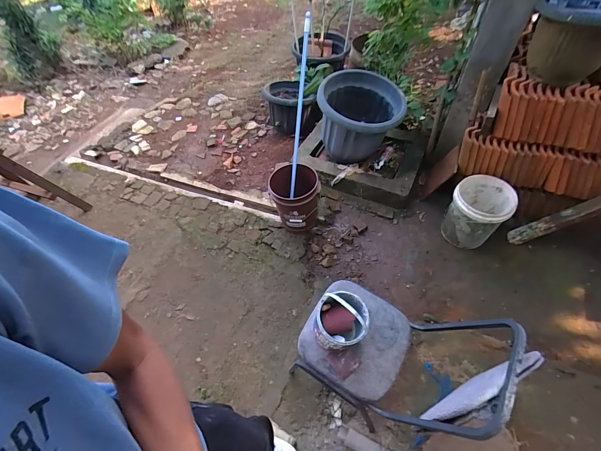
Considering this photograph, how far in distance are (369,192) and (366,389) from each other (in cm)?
132.3

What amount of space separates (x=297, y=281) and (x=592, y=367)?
1509mm

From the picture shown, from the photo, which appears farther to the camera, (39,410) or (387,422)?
(387,422)

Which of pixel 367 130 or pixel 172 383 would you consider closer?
pixel 172 383

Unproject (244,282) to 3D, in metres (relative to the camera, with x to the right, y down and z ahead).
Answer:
(-0.347, 0.350, 1.811)

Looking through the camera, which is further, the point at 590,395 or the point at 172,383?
the point at 590,395

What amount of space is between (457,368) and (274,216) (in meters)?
1.384

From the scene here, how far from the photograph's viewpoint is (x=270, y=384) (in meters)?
1.486

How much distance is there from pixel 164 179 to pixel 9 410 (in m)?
2.385

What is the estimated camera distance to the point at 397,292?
1.743 metres

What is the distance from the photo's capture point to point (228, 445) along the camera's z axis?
52.9 cm

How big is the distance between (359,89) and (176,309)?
195.4 cm

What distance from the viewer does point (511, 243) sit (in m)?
1.793

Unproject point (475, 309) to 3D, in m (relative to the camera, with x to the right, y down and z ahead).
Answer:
(0.970, 0.464, 1.637)

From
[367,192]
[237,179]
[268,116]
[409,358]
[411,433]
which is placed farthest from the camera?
[268,116]

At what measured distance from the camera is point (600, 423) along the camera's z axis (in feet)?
4.179

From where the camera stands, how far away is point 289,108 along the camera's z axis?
237.1 cm

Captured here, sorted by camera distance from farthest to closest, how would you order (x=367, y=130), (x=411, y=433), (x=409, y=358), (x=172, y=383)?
(x=367, y=130), (x=409, y=358), (x=411, y=433), (x=172, y=383)

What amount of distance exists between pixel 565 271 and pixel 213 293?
6.749 ft

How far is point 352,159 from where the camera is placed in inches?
84.49

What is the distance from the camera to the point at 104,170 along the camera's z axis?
2.452 metres

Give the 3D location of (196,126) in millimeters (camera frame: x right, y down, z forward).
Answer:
(-952, -904, 2697)

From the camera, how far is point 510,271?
1.711 metres
